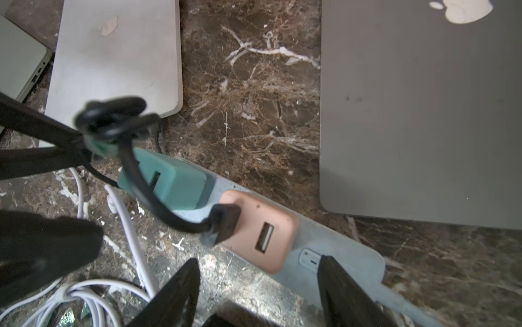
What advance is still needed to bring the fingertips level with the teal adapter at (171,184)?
~26 millimetres
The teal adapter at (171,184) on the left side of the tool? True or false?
true
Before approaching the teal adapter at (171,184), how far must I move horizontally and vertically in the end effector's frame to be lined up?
left by 51 millimetres, then up by 31 millimetres
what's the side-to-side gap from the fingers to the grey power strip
right by 42 millimetres
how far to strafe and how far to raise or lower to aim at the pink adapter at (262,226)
right by 1 millimetre, up by 24 millimetres
